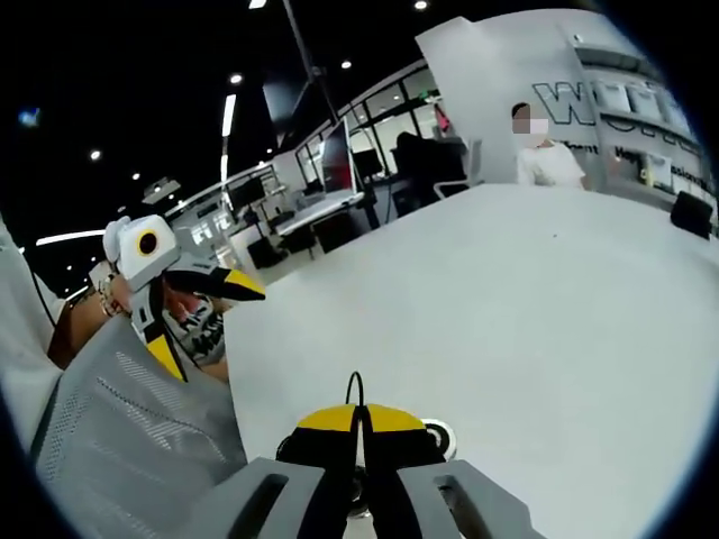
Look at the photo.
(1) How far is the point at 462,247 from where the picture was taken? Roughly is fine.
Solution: approximately 42cm
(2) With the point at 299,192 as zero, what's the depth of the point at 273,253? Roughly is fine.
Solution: approximately -121cm
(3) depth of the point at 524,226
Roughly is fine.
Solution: approximately 43cm
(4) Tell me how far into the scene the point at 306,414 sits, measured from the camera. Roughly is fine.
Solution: approximately 20cm
